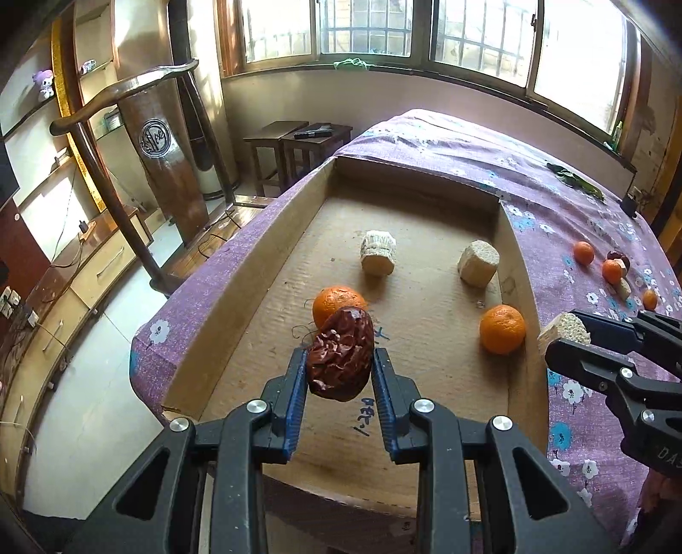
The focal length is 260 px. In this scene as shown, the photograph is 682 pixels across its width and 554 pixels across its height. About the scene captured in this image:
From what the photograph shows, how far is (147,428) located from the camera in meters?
0.68

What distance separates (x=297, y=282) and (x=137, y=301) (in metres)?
1.40

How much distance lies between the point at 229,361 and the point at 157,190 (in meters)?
0.61

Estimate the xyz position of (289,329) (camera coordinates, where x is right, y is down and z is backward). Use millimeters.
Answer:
(-36, 29, -178)

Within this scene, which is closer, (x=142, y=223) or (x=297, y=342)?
(x=297, y=342)

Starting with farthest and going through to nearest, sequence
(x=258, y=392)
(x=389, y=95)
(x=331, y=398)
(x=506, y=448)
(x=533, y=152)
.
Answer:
(x=389, y=95), (x=533, y=152), (x=258, y=392), (x=331, y=398), (x=506, y=448)

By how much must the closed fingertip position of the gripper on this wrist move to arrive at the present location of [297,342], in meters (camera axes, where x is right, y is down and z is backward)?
(-0.029, 0.002, -0.041)

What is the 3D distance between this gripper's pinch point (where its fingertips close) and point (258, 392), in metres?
0.06

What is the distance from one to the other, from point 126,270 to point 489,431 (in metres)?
1.82

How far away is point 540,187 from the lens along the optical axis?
13.99 inches

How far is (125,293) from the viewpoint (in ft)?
3.72

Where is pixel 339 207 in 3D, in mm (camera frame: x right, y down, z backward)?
(-1, -86, -273)

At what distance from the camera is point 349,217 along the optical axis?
0.861 ft

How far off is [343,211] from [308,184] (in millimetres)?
49

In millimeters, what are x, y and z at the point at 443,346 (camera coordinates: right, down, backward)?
(72, 42, -171)

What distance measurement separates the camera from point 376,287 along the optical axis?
204mm

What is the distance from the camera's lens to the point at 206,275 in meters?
0.22

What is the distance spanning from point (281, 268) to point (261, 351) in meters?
0.08

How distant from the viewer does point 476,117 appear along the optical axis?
3.317 ft

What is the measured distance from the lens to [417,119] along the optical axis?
555 mm

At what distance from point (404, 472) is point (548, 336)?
0.11 meters

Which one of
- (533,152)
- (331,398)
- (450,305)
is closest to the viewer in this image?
(331,398)

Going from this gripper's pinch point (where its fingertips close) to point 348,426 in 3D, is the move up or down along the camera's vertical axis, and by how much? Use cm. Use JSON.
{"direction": "down", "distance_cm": 4.6}

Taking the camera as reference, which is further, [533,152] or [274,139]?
[274,139]

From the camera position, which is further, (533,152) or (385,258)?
(533,152)

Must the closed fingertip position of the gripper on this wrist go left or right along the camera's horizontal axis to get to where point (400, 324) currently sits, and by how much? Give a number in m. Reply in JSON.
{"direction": "right", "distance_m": 0.043}

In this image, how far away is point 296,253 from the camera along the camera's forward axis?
0.747 feet
